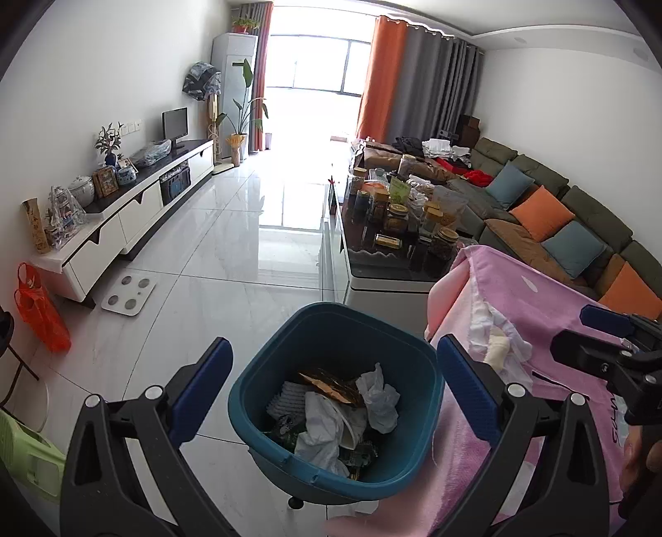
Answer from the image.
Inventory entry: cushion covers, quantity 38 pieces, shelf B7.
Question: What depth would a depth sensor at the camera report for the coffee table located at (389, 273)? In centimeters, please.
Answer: about 82.0 centimeters

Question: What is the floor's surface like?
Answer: Glossy white tiles

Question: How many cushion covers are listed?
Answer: The entry lists 38 pieces.

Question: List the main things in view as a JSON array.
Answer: ["trash bin", "sofa", "cushions", "low table", "jars", "TV cabinet", "monitor", "scale", "red bag", "potted plants", "curtains", "window", "pink cloth", "green stool", "gripper arms"]

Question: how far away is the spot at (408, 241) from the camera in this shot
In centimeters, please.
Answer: about 101.0 centimeters

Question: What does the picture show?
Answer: A bright living room with a teal bin of rubbish between gripper arms in front, a cluttered low table and sofa on the right, and a white cabinet along the left wall.

